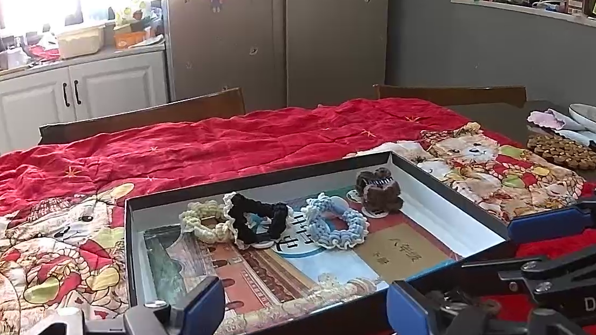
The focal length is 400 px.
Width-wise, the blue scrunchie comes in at 2.4 inches.
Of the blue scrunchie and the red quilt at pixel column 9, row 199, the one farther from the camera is the red quilt.
